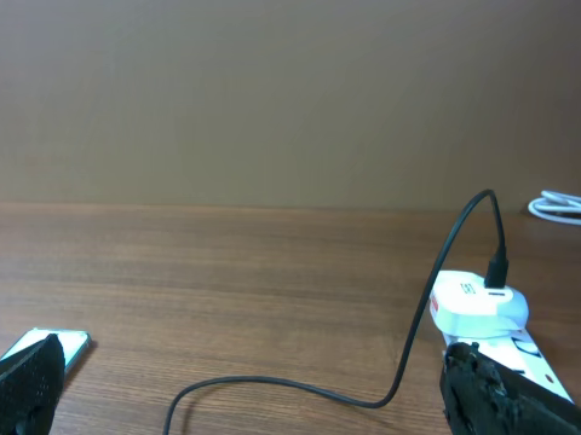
**Is the point at (377, 155) more than 40 inches from where the picture was taken? Reply YES or NO.**
NO

**What's the depth to the point at (174, 401)? (in inches) Roughly is fine. Don't use digits.**
twelve inches

**Camera-to-point at (206, 193) range? (in inches) Roughly is fine. Don't use digits.**
twenty-six inches

**How far does the camera sit from the point at (151, 163)? (in inches) Roughly is fine. Don't use digits.**
twenty-five inches

